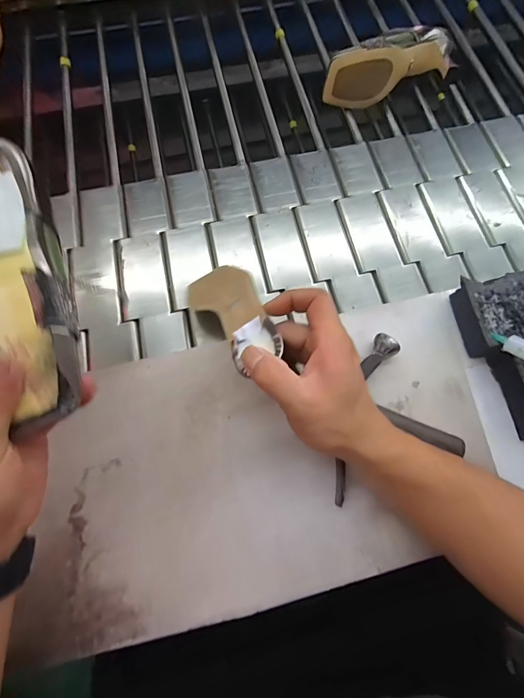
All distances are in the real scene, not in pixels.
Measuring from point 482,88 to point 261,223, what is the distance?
0.489 metres

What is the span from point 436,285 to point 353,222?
5.76 inches

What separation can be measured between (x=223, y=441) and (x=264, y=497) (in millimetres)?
67

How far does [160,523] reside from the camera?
1.069 feet

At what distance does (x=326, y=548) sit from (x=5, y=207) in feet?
1.249

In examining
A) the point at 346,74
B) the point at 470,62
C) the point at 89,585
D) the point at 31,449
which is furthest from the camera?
the point at 470,62

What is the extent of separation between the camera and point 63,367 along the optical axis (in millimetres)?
223

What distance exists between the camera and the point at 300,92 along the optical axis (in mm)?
592

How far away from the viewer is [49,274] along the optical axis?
21.8cm

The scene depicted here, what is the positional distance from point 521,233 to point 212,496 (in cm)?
54.1

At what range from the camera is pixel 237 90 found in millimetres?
800

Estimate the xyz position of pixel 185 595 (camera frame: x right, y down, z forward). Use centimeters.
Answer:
(-6.7, 21.6, 31.0)

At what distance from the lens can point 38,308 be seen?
0.709ft

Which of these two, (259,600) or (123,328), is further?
(123,328)

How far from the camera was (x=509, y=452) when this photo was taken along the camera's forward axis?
35.9cm

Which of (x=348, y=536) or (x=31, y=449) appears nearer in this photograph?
(x=31, y=449)

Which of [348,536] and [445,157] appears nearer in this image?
[348,536]

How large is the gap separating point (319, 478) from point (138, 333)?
0.914ft

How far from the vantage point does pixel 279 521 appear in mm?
337

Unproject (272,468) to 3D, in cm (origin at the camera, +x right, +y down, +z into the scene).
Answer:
(1.0, 11.9, 35.1)

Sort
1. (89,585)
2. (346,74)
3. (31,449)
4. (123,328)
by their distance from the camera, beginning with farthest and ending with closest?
(346,74) > (123,328) > (89,585) > (31,449)

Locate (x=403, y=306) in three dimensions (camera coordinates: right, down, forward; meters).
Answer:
(0.159, -0.048, 0.397)

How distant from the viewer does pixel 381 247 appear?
0.494 meters
